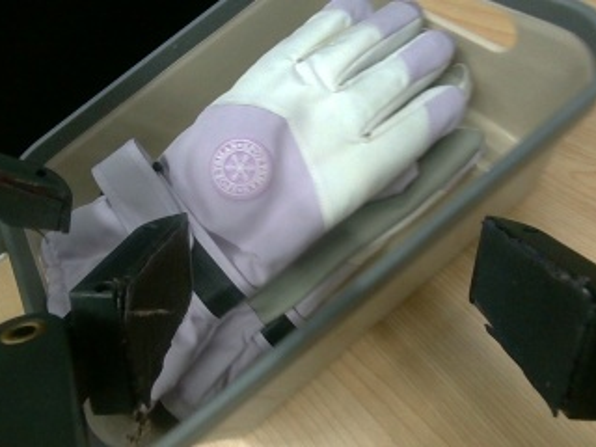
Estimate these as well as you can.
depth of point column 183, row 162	20.1 cm
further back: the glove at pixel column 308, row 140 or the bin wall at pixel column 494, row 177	The glove
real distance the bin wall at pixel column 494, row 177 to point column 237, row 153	11.2 cm
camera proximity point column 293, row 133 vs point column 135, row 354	Point column 135, row 354
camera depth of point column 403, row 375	20.6 cm
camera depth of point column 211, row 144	19.9 cm
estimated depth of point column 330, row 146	19.5 cm
